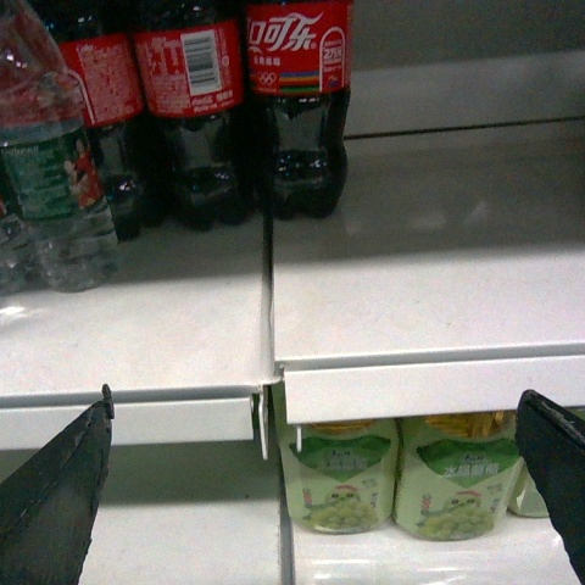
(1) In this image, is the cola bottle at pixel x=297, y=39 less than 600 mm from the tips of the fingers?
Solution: yes
